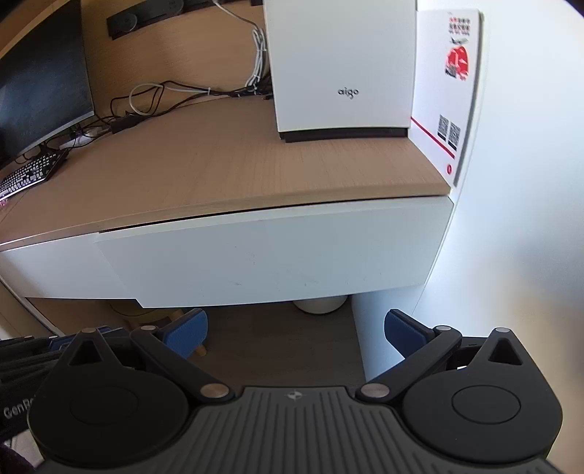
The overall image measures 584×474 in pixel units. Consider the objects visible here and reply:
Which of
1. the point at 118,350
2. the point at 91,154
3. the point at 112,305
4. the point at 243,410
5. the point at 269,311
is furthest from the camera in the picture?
the point at 269,311

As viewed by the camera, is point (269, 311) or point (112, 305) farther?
point (269, 311)

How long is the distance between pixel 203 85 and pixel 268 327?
93.8cm

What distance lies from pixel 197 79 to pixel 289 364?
1.05 m

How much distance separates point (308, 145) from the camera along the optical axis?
407 mm

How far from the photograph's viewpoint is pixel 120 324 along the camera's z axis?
904 millimetres

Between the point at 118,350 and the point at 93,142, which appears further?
the point at 93,142

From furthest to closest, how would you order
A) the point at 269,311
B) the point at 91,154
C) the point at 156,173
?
the point at 269,311, the point at 91,154, the point at 156,173

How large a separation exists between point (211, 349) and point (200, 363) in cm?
7.7

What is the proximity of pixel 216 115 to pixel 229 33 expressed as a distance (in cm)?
31.2

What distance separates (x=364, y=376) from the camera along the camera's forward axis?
3.031 feet

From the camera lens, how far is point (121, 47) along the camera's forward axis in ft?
1.75

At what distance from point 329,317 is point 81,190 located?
3.231 feet

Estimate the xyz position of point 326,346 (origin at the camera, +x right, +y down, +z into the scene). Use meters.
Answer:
(0.093, 0.395, 1.024)

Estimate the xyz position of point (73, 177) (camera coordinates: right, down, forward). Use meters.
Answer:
(-0.529, -0.160, 0.453)

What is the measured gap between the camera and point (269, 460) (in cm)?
3.7

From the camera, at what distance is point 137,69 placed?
606mm

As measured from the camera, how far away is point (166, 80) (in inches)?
26.11

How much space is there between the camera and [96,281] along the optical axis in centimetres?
42.5

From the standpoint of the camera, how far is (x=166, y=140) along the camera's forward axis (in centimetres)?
49.9

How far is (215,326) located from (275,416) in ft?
3.80

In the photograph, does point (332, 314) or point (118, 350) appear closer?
point (118, 350)

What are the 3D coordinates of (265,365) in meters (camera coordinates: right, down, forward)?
(-0.143, 0.459, 0.980)
